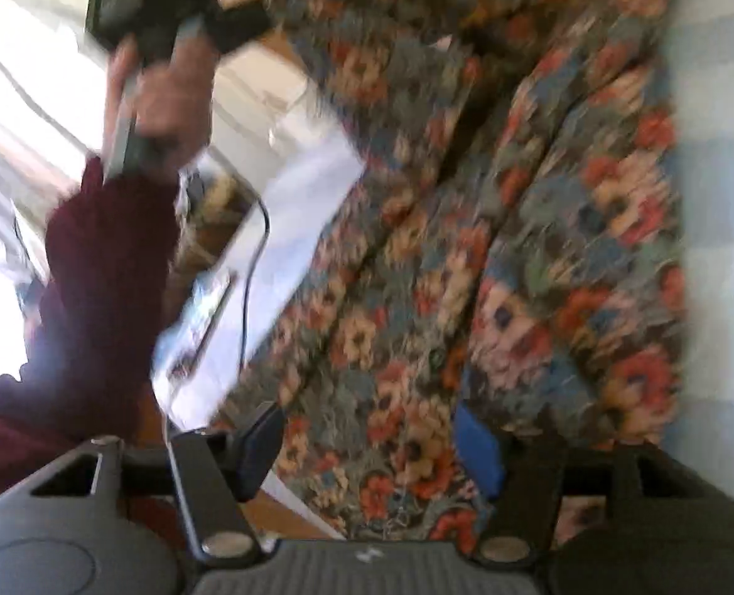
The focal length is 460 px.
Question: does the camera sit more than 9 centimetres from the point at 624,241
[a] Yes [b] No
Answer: [a]

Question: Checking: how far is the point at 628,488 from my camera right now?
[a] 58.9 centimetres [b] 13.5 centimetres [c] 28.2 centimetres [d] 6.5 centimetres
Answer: [d]

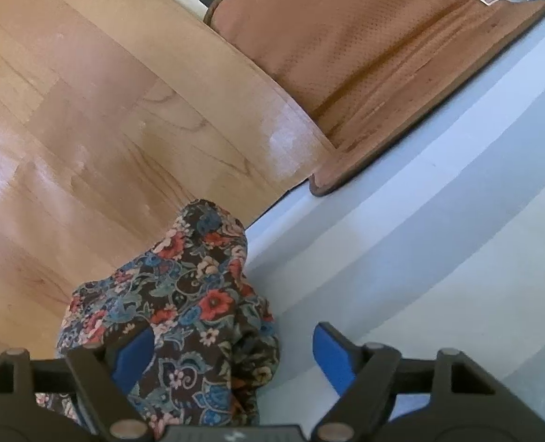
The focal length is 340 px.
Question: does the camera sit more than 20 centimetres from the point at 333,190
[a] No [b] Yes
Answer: [b]

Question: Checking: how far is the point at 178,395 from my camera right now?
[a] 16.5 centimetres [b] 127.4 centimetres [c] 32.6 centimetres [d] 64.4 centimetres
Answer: [a]

